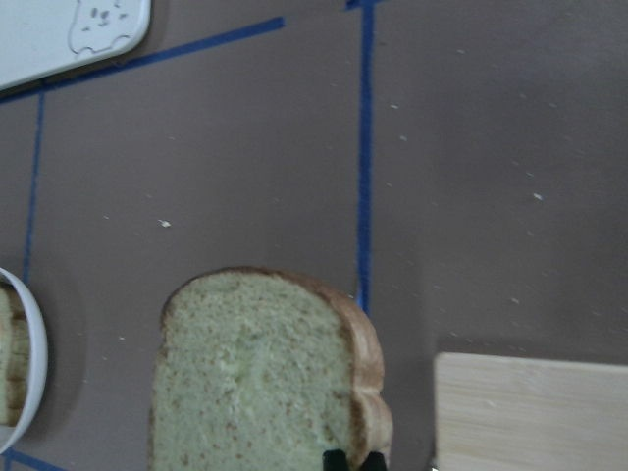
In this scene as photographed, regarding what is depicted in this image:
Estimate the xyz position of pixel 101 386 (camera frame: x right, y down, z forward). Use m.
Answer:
(-0.201, 0.143, 0.427)

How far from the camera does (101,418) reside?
0.423 m

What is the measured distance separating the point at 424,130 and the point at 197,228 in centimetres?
20.5

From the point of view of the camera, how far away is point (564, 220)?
0.264m

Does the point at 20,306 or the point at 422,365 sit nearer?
the point at 422,365

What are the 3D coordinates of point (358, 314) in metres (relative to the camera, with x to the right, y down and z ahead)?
(0.016, 0.029, 0.164)

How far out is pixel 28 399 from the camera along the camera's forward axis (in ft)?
1.418

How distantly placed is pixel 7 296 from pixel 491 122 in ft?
1.602

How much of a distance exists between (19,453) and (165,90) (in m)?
0.407

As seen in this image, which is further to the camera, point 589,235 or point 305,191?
point 305,191

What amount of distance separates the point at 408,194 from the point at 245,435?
0.644 ft

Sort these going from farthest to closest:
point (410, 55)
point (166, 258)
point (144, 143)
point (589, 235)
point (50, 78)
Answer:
point (50, 78)
point (144, 143)
point (166, 258)
point (410, 55)
point (589, 235)

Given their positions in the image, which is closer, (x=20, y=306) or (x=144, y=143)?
(x=144, y=143)

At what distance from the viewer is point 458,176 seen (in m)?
0.294

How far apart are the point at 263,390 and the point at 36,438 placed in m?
0.429

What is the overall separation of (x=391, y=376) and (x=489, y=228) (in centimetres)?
11.6

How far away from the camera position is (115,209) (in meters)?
0.442

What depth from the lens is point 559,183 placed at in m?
0.267

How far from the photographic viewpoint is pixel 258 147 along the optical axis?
0.370 meters

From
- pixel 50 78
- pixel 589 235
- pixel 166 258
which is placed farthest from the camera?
pixel 50 78

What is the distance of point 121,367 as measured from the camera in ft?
1.371

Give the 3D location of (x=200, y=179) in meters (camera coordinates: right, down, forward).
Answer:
(-0.100, -0.048, 0.395)

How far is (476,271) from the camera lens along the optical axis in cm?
28.4
